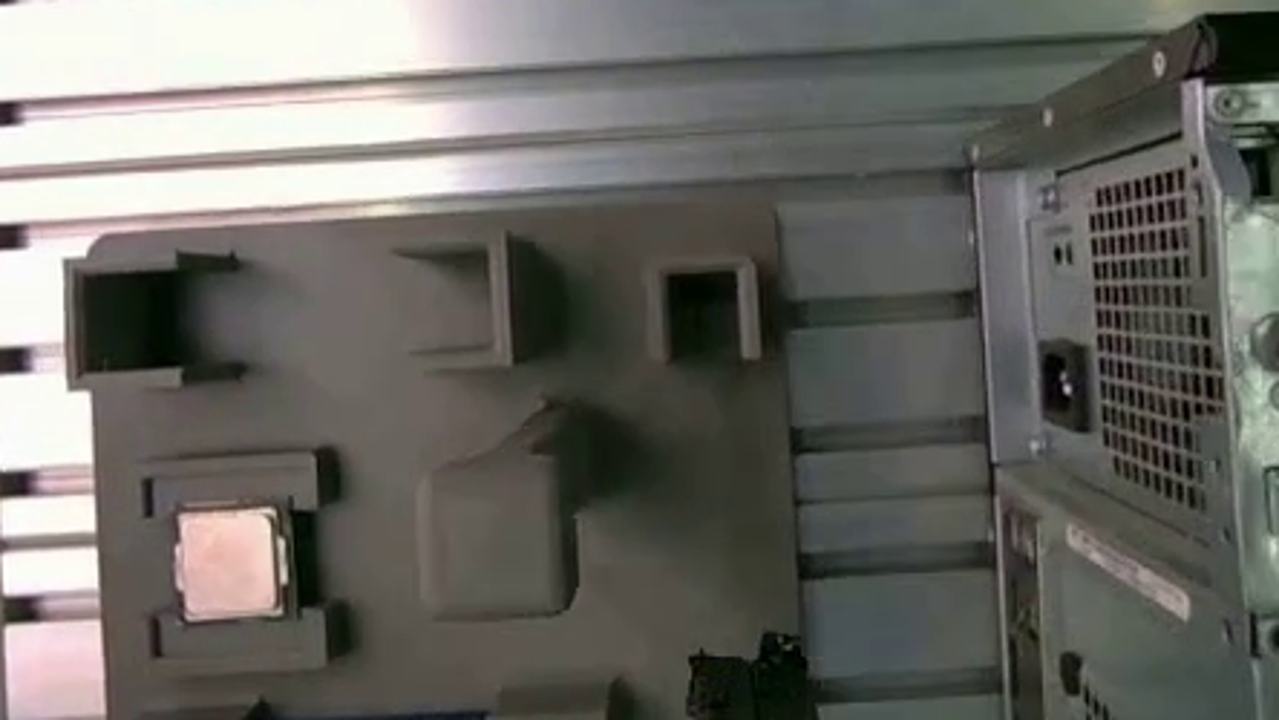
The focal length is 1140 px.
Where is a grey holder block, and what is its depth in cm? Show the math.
Position in the image: (496, 514)
Edges: (499, 444), (499, 617)
Size in the image = 617 - 444 = 173 px
Real size ≈ 3.3 cm
Distance = focal length * real size / size in the image = 1140 * 3.3 / 173 = 21.7 cm
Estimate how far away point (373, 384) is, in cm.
35.8
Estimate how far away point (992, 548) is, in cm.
36.2
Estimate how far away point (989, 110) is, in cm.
36.8
